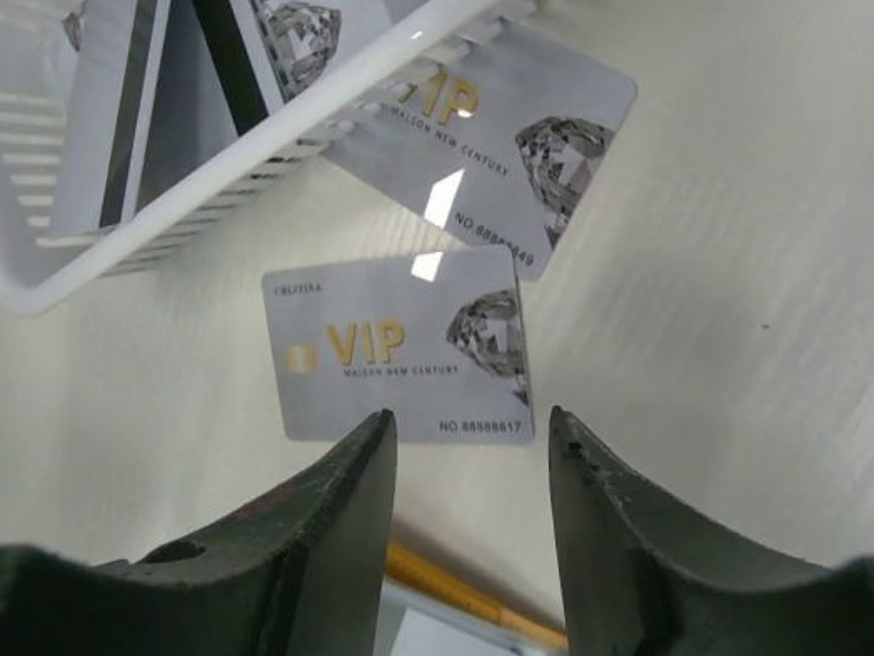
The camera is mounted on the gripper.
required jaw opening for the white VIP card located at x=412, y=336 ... 5.2 cm
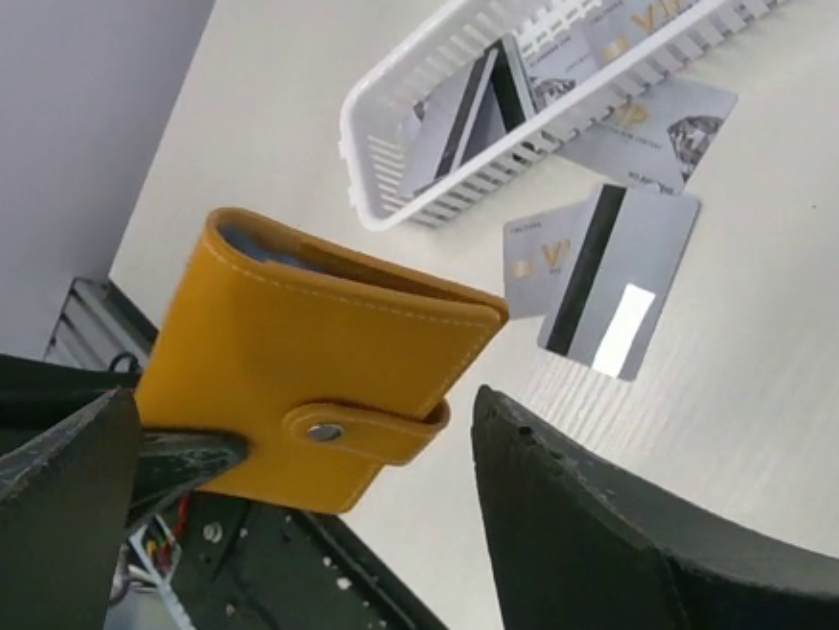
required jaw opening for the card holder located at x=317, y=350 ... 7.8 cm
